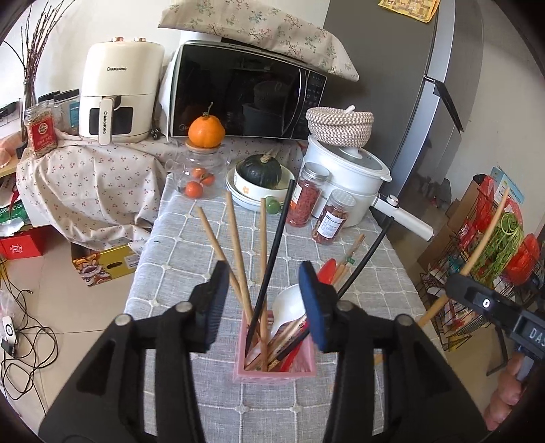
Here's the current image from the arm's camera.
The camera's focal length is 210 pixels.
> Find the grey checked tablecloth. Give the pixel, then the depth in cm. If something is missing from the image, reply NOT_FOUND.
(190, 245), 37.2 centimeters
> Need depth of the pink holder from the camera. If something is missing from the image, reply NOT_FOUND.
Roughly 19.5 centimeters.
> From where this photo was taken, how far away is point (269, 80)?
Roughly 48.3 centimeters.
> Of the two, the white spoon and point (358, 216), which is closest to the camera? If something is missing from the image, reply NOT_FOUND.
The white spoon.
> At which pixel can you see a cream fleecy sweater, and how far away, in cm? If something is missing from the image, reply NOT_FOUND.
NOT_FOUND
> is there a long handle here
Yep.
